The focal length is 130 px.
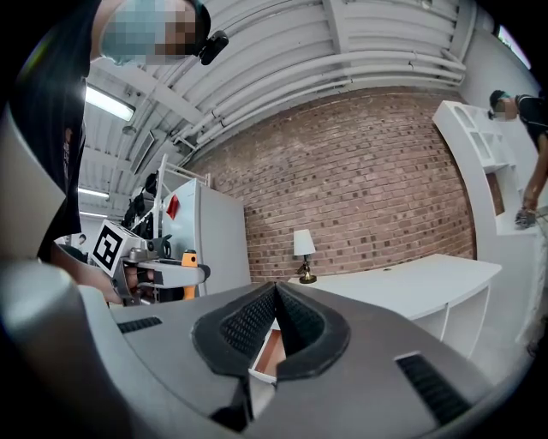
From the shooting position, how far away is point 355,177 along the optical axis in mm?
945

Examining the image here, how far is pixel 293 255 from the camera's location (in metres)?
1.075

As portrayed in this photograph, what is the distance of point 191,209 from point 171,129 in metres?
2.047

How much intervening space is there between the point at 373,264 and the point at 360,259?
11.9 centimetres

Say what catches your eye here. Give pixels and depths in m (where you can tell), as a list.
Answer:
- screwdriver [189,258]: 0.190 m
- drawer [266,351]

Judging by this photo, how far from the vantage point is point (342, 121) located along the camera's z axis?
1.034 m

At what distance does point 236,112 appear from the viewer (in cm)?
126.7

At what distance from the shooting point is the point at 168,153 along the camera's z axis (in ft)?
5.427

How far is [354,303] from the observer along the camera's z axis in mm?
62

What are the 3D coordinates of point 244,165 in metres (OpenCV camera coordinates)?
(-0.354, -0.605, 1.439)

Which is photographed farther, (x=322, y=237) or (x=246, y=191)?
(x=246, y=191)

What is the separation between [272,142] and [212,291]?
4.929 feet

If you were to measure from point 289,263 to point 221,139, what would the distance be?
1985 mm

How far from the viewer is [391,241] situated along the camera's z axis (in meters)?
0.772

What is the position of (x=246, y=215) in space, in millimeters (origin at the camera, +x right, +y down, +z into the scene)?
(-296, -5, 1326)

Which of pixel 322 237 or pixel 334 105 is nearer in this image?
pixel 322 237

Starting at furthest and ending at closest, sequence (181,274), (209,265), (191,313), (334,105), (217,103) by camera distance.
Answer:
(217,103) → (334,105) → (209,265) → (181,274) → (191,313)

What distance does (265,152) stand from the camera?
4.418ft
